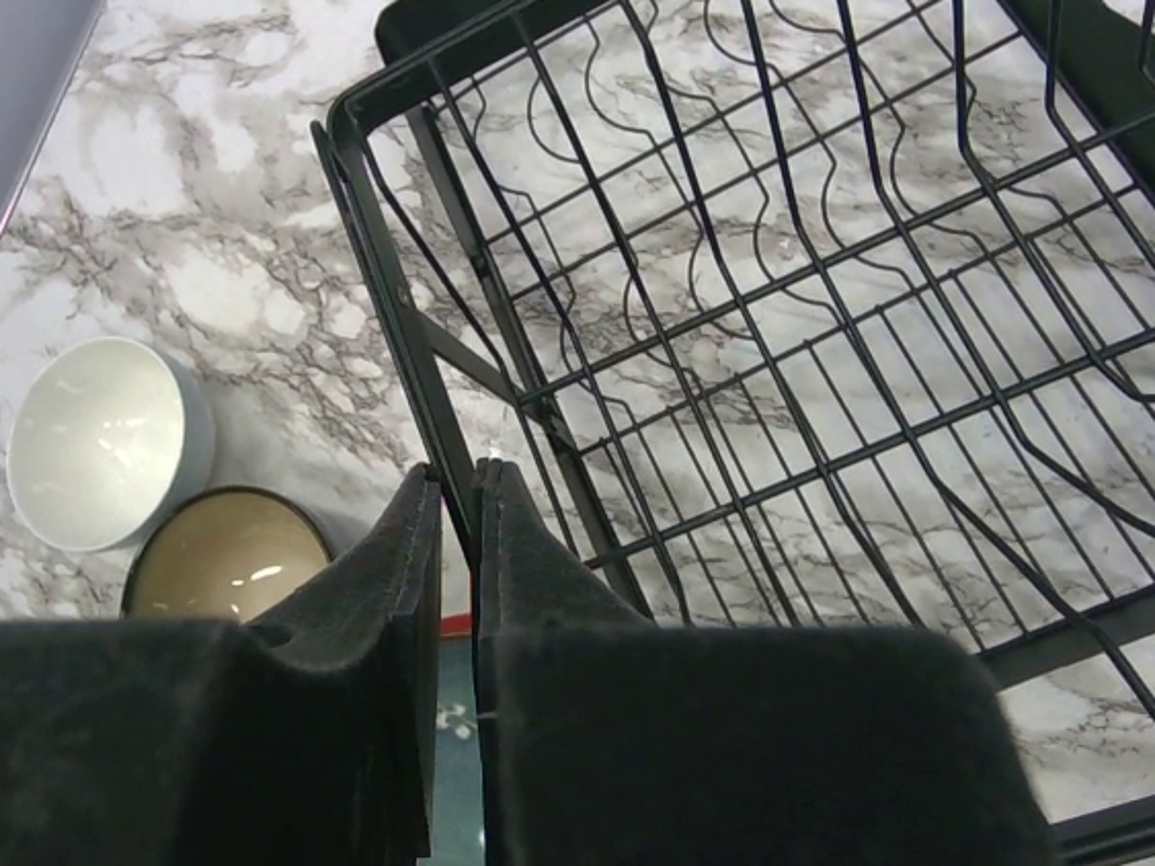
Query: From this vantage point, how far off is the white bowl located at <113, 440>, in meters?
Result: 0.466 meters
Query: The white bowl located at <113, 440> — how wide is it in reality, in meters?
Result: 0.121 meters
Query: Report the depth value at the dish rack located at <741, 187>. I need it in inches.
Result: 16.6 inches
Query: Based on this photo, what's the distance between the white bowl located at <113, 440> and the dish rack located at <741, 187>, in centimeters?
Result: 38.0 centimeters
